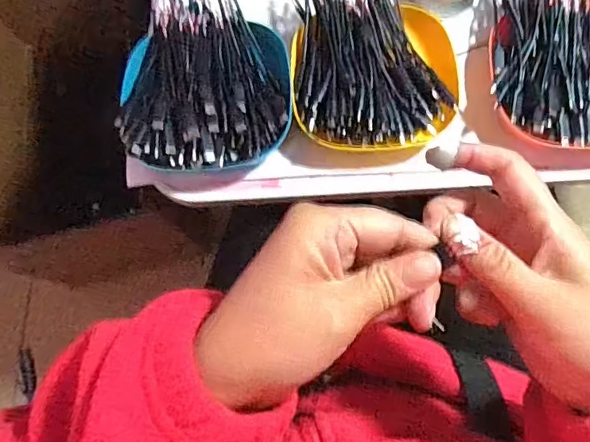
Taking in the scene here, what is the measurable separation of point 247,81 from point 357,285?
24.5cm

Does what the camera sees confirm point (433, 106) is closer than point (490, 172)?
No

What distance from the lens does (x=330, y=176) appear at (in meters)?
0.42

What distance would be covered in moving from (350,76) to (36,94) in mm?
804

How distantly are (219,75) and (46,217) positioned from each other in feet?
2.67

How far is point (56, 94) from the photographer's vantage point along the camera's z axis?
1.02 meters

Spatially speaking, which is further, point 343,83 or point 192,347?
point 343,83

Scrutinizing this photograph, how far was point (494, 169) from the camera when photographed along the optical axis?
262 mm

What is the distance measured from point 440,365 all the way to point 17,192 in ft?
3.02

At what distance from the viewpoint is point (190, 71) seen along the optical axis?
1.340 feet

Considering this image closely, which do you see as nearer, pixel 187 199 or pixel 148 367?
pixel 148 367

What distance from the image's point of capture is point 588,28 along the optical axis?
1.270ft

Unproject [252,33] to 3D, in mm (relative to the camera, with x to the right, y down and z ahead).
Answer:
(-37, -166, 430)

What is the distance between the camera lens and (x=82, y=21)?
1000mm

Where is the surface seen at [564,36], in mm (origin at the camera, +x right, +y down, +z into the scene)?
(226, -155, 386)

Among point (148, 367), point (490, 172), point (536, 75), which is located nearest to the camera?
point (148, 367)

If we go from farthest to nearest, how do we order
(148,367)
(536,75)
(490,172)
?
(536,75), (490,172), (148,367)

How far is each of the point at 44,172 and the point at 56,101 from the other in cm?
14.6

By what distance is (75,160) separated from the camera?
1.11 metres

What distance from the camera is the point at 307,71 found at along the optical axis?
0.41 meters

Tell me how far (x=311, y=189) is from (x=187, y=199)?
0.333 feet

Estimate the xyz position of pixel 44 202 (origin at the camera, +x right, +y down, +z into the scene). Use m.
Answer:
(-0.502, -0.046, 1.079)

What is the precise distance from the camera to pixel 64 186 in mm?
1110
